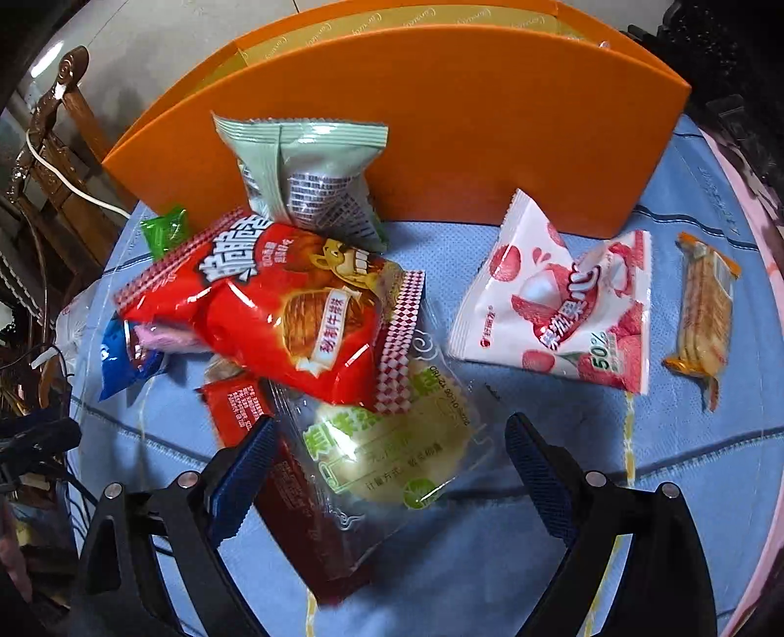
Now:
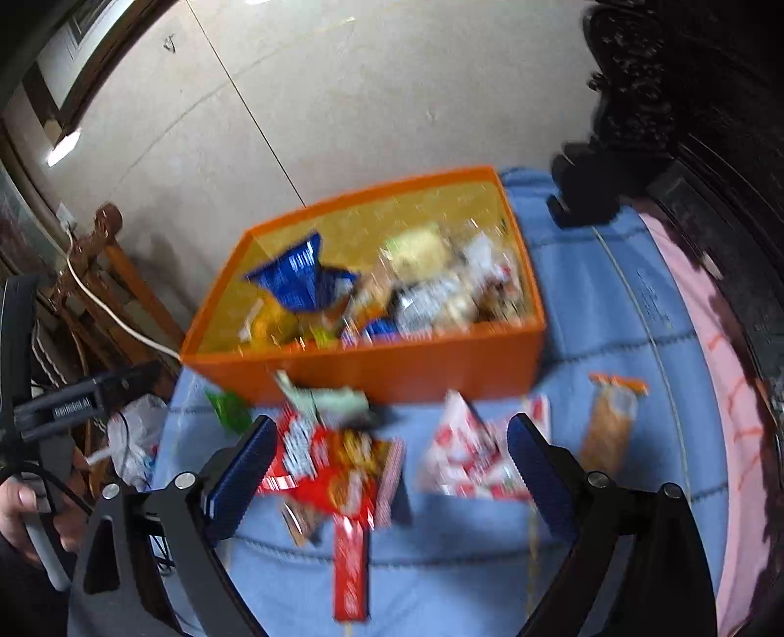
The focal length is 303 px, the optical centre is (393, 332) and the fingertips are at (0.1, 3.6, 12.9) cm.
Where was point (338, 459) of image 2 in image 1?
[308, 264]
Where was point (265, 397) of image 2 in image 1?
[217, 212]
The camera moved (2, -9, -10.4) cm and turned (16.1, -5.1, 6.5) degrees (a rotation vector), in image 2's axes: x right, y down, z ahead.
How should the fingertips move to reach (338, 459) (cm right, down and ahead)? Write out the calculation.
Match in image 1: (308, 264)
Lens distortion: too large to triangulate
Estimated depth: about 22.2 cm
Right of the camera: about -4.3 cm
Down from the camera: about 10.0 cm
Offset = (right, down, depth) - fingertips = (-4.3, 10.0, 22.2) - (0.1, 3.6, 12.9) = (-4.4, 6.4, 9.3) cm
If I closed now, would that point be between the fingertips? no
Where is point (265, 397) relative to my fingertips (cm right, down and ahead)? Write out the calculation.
Match in image 1: (217, 212)
Lens distortion: too large to triangulate
Estimated depth: about 30.3 cm
Right of the camera: about -14.0 cm
Down from the camera: about 7.0 cm
Offset = (right, down, depth) - fingertips = (-14.0, 7.0, 30.3) - (0.1, 3.6, 12.9) = (-14.1, 3.4, 17.4) cm
If I closed now, would that point be between the fingertips? no
